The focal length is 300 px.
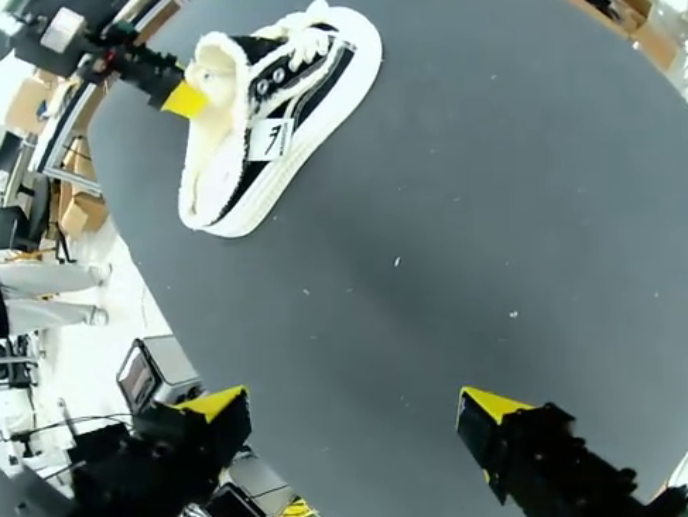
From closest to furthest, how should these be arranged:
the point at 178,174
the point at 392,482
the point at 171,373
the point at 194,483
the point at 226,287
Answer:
the point at 194,483 → the point at 392,482 → the point at 226,287 → the point at 178,174 → the point at 171,373

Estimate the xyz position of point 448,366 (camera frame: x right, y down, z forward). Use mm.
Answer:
(77, 79, 199)

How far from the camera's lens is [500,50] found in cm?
22.3

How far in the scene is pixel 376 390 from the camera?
210 mm

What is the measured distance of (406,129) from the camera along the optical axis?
0.24m

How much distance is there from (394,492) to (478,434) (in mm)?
179

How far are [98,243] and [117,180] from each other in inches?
70.83

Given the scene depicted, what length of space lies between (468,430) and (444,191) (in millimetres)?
179

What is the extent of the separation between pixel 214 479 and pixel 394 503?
0.21 meters

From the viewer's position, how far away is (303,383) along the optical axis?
22.7 centimetres

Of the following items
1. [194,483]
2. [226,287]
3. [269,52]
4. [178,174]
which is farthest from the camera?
[178,174]

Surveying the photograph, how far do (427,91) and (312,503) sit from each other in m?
0.40

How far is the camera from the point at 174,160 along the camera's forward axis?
0.31 m

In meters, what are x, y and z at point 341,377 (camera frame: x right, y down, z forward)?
(-0.002, 0.093, 0.219)

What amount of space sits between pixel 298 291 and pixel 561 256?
8.47 inches

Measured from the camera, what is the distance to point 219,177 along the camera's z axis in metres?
0.22

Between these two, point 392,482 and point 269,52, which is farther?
point 392,482

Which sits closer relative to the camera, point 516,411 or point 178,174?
point 516,411

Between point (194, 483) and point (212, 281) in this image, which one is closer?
point (194, 483)

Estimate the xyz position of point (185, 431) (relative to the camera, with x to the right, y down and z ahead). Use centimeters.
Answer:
(-4.1, 4.4, 5.9)

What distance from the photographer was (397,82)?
24.6 centimetres

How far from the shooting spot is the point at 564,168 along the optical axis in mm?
193

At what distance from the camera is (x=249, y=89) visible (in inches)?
6.61
